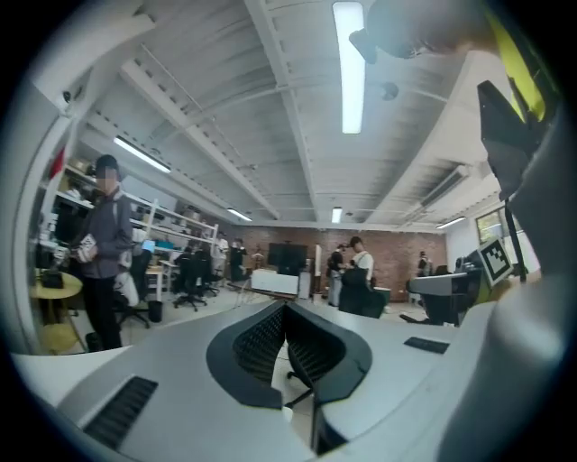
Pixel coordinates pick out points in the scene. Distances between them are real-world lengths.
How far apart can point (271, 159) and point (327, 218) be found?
125.54 inches

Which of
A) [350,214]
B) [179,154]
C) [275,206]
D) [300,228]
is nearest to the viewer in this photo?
[179,154]

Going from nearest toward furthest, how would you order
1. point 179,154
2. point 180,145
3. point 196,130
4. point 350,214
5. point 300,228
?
point 196,130 < point 180,145 < point 179,154 < point 350,214 < point 300,228

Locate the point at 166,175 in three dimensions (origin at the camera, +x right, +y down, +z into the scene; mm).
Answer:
(-3073, -1418, 2583)

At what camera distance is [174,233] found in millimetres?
2742

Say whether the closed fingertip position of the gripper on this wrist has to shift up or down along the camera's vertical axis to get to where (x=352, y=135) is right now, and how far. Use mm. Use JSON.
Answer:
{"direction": "up", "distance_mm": 1419}

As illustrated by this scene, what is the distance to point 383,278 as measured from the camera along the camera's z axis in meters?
3.94

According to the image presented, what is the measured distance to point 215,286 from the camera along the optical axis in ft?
12.73

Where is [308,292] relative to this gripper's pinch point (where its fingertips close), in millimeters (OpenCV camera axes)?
(637, 1923, 4050)

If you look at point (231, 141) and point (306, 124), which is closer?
point (306, 124)

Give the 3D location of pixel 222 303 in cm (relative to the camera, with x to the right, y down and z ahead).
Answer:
(-157.0, 169.5, 280.6)

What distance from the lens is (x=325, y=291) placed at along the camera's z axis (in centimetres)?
426.6

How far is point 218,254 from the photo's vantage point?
411.4 cm

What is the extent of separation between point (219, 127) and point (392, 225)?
560.2cm

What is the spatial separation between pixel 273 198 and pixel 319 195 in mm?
1348

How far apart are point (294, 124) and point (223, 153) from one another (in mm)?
1542

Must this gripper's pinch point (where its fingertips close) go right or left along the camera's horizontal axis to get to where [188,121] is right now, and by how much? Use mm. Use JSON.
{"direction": "left", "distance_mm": 1450}

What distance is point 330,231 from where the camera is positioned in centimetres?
481.9

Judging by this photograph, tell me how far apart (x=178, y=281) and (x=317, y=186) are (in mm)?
3633

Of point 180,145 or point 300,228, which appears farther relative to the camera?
point 300,228

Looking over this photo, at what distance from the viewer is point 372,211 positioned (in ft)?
11.96

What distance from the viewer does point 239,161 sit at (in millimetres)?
2441

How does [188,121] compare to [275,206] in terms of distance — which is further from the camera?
[275,206]

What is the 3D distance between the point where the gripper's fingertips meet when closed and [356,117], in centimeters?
154.1

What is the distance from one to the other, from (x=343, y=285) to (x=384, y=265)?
3989mm

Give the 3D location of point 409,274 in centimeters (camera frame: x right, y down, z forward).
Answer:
(417.4, 148.4, 366.9)

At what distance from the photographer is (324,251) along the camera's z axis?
4.72m
